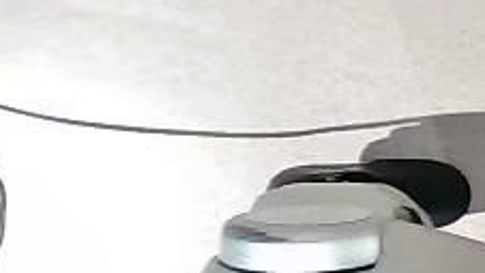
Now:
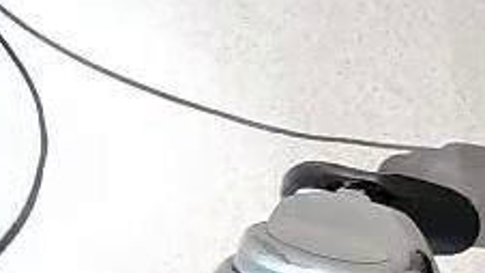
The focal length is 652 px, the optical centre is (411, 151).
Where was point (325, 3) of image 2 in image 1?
[262, 9]
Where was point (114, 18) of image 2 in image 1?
[57, 75]
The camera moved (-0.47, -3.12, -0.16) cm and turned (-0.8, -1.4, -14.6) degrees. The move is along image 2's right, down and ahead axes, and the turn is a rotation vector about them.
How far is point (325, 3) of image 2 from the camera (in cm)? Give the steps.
Same point in image 1: (262, 9)
Lens distortion: small
Corrected for the turn = (262, 9) rotated by (0.8, 1.4, 14.6) degrees = (320, -31)
Disparity in y = -31 − 3 = -34 px
Pixels from centre = -31 − 151 = -182 px
Depth = (focal length × move down − pixels from centre × move ahead) / disparity = (652 × (-3.12) − (-182) × (-0.16)) / (-34) = (-2034.24 − 29.12) / (-34) = -2063.36 / (-34) = 60.7 cm
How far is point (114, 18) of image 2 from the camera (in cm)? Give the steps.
Same point in image 1: (57, 75)
Lens distortion: small
Corrected for the turn = (57, 75) rotated by (0.8, 1.4, 14.6) degrees = (108, -17)
Disparity in y = -17 − 18 = -35 px
Pixels from centre = -17 − 151 = -168 px
Depth = (focal length × move down − pixels from centre × move ahead) / disparity = (652 × (-3.12) − (-168) × (-0.16)) / (-35) = (-2034.24 − 26.88) / (-35) = -2061.12 / (-35) = 58.9 cm
